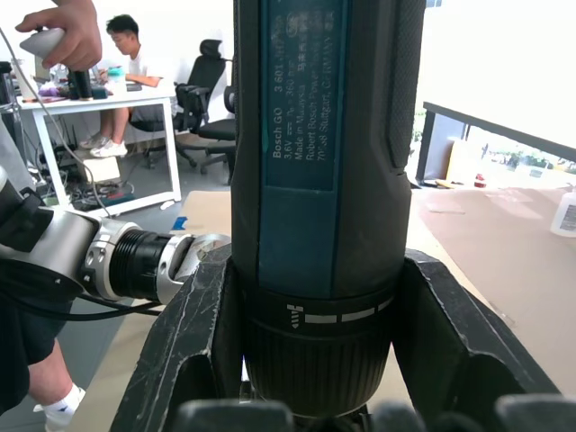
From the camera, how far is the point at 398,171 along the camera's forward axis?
0.066m

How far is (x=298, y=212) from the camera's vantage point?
66mm

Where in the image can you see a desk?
(108, 100)

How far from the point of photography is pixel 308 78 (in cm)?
6.0

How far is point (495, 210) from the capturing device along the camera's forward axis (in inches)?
23.88

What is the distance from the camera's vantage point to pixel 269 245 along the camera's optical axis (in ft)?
0.226

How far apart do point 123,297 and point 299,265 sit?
284 millimetres

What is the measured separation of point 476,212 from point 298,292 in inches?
24.30

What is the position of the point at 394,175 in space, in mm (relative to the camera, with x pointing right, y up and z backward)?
(20, 7, -66)

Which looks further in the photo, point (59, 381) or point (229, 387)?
point (59, 381)

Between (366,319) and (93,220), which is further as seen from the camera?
(93,220)

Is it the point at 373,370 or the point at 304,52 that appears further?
the point at 373,370

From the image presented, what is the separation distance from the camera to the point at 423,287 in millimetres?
70

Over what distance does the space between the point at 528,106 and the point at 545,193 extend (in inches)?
16.56

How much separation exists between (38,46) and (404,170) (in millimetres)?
610

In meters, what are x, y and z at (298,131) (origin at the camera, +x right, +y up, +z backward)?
(0.002, 0.014, -0.062)

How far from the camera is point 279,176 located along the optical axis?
6.5cm

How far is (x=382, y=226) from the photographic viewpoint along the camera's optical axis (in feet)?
0.222
